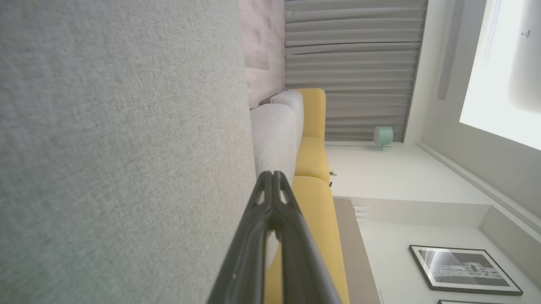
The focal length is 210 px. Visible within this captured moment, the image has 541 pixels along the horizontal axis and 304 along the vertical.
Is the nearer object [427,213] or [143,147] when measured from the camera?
[143,147]

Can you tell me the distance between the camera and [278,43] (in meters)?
2.669

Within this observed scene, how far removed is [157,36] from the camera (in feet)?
0.446

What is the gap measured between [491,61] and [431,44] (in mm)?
1029

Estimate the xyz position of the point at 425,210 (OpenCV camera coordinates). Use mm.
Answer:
(1474, 470, 1916)

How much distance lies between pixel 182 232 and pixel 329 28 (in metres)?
3.722

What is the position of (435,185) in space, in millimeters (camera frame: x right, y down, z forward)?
(1769, 263, 2154)

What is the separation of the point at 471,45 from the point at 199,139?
11.848ft

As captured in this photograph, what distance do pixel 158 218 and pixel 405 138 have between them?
13.434 feet

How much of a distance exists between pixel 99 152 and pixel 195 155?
83 mm

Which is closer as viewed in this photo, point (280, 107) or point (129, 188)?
point (129, 188)

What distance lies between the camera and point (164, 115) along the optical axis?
146 mm

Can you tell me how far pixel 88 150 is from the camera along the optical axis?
3.82 inches

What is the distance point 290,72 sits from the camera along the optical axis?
134.80 inches

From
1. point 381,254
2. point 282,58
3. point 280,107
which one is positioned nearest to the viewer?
point 280,107

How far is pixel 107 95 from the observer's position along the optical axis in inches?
4.13

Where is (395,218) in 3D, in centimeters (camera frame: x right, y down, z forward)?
(122.9, 56.8, 199.5)

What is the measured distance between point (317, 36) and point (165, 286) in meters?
3.716

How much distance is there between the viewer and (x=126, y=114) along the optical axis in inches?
4.56

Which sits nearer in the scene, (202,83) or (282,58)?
(202,83)

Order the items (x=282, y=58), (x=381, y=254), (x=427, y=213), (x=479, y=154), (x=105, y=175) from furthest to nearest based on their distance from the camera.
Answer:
(x=282, y=58), (x=479, y=154), (x=427, y=213), (x=381, y=254), (x=105, y=175)

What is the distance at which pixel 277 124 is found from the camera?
0.963 meters

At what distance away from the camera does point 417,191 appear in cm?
205.5
